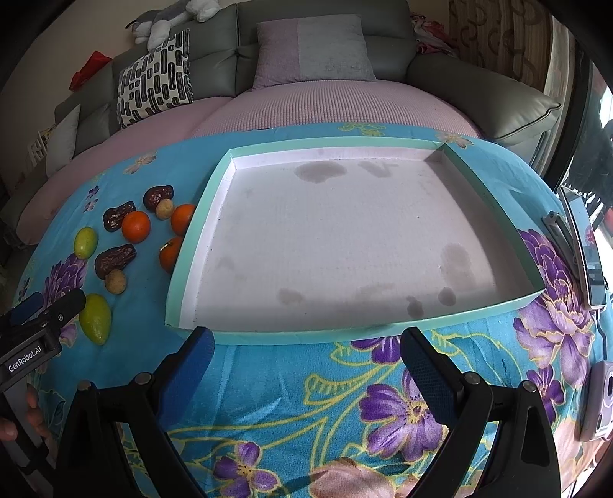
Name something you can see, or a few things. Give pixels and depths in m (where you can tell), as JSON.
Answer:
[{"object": "phone", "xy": [582, 249]}, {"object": "white floor", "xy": [345, 238], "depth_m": 0.193}]

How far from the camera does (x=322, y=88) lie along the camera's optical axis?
49.3 cm

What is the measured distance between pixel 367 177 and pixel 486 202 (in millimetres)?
138

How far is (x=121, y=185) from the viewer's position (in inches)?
12.43

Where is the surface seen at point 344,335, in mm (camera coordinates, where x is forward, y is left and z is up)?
(127, -22, -40)

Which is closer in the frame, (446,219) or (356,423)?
(356,423)

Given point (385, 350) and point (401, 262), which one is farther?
point (401, 262)

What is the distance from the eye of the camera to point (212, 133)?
41.5 centimetres

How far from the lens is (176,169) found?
309mm

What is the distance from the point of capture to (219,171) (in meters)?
0.235

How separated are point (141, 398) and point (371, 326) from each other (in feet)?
0.373

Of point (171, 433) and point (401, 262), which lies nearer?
point (171, 433)

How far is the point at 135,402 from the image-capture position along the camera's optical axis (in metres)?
0.048

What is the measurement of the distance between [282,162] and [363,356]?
0.237m

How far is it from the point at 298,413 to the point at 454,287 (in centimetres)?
14.4

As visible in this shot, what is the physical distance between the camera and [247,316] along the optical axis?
0.159 meters

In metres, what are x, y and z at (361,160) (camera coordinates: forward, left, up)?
(0.265, -0.069, 0.127)

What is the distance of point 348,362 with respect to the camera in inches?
5.38
